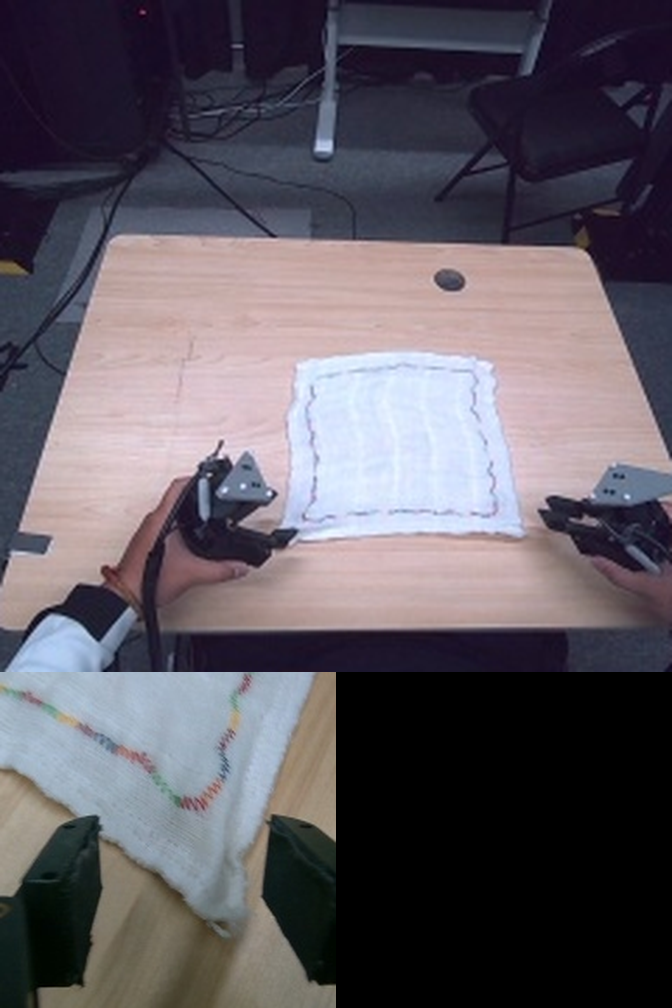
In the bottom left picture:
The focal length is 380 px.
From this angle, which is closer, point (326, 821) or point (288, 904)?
point (288, 904)

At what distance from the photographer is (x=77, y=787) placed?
0.142 m

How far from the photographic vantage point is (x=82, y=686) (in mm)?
162

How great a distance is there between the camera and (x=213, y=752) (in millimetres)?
153

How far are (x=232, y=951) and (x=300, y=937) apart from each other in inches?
1.60

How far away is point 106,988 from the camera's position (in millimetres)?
114

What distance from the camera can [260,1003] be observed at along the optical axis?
0.379 ft

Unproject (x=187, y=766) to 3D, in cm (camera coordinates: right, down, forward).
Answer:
(0.8, -2.9, 14.9)

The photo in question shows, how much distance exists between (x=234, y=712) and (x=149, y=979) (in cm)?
11.3

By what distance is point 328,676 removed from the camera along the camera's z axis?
175 millimetres

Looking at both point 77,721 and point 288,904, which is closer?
point 288,904

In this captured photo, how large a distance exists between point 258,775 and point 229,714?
0.031m

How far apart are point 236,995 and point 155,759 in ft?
0.298

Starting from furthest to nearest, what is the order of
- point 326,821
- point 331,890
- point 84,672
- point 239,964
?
point 84,672 > point 326,821 > point 239,964 > point 331,890

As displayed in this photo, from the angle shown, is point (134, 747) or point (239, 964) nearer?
point (239, 964)

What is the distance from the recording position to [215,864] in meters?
0.133

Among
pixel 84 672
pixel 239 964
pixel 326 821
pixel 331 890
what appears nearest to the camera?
pixel 331 890

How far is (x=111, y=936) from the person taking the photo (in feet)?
0.396

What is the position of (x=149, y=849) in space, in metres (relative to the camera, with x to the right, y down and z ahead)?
(-0.006, 0.003, 0.134)

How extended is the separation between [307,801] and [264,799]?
0.017m

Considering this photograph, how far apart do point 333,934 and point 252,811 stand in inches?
2.94

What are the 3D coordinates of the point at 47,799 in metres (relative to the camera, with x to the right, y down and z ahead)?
(-0.045, -0.015, 0.139)

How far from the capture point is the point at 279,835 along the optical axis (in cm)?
9.4
